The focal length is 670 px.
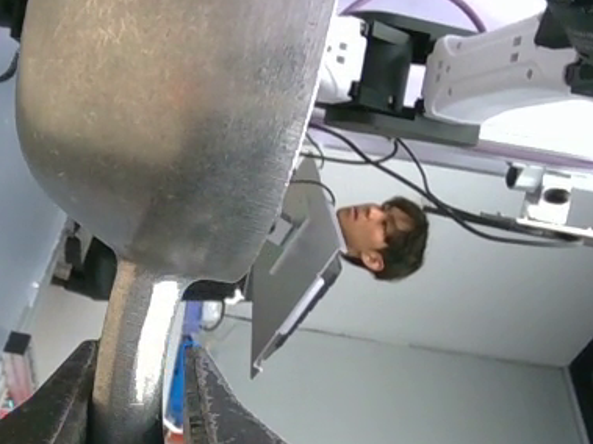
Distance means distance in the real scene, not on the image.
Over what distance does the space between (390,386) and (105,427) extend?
11.973ft

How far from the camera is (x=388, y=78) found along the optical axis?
1.840ft

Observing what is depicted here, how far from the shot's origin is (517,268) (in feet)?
11.324

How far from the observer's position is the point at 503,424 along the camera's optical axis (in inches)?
143.06

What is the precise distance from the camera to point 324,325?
147.23 inches

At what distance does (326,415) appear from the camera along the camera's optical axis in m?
3.394

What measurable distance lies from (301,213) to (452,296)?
2.785 meters

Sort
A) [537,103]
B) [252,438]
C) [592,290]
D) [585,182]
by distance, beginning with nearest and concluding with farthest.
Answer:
[252,438] → [537,103] → [585,182] → [592,290]

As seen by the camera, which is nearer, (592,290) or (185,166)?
(185,166)

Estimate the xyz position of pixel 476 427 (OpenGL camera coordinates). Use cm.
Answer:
(89.1, -104.6, -358.0)

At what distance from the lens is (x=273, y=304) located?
85.0 cm

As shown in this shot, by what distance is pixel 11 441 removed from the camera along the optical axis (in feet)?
0.265

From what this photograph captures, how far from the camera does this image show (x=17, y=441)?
0.081 meters

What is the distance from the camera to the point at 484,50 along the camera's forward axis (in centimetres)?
50.6

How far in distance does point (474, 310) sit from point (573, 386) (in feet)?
2.520

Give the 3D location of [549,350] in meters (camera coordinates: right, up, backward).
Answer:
(1.345, -0.703, -3.900)

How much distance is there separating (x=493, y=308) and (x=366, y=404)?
0.818m

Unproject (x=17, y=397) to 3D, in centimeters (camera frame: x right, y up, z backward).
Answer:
(-36.6, -23.2, -83.3)

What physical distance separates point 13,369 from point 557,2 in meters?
0.712

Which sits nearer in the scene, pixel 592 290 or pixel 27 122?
pixel 27 122

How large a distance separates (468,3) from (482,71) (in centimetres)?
29.3

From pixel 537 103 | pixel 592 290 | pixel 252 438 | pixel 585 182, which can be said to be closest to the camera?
pixel 252 438

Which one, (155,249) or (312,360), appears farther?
(312,360)
